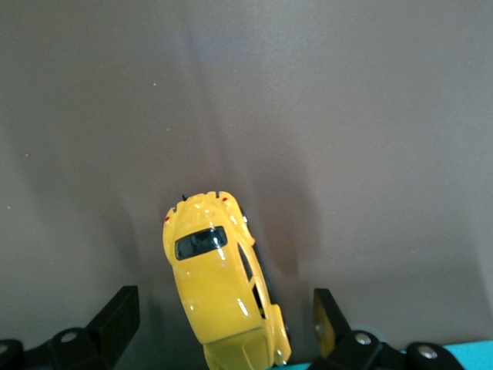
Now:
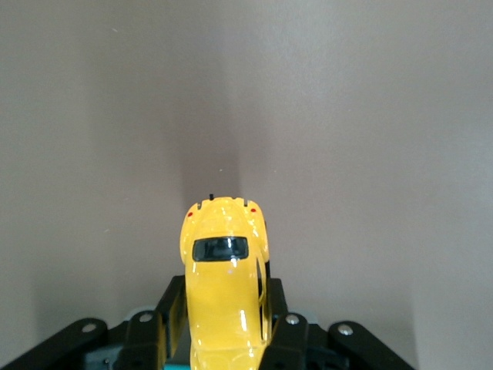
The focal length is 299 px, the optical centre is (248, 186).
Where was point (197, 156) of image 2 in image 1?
[113, 69]
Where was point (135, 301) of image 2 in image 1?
[69, 300]
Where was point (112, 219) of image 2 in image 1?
[10, 188]
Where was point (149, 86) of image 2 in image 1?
out of view
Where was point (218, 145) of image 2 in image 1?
[140, 46]
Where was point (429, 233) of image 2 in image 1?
[479, 123]
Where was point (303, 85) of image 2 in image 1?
out of view
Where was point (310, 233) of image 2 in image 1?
[302, 156]
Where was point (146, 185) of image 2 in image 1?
[48, 128]
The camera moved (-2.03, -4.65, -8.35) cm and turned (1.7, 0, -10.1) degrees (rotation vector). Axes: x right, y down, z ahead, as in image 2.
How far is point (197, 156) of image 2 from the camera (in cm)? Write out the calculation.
Match in image 1: (113, 69)
Lens distortion: small
With the camera's turn undone = (113, 69) rotated by (-1.7, 0, 10.1) degrees = (136, 58)
Parallax in y = 58 − 156 = -98 px
Pixels from centre = 58 − 186 = -128 px
Depth = (focal length × move down − pixels from centre × move ahead) / parallax = (299 × (-4.65) − (-128) × (-8.35)) / (-98) = (-1390.35 − 1068.8) / (-98) = -2459.15 / (-98) = 25.1 cm
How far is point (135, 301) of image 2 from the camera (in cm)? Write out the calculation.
Match in image 1: (69, 300)
Lens distortion: small
With the camera's turn undone = (69, 300) rotated by (-1.7, 0, 10.1) degrees = (49, 277)
Parallax in x = 49 − 135 = -86 px
Pixels from centre = 49 − 248 = -199 px
Depth = (focal length × move right − pixels from centre × move ahead) / parallax = (299 × (-2.03) − (-199) × (-8.35)) / (-86) = (-606.97 − 1661.65) / (-86) = -2268.62 / (-86) = 26.4 cm
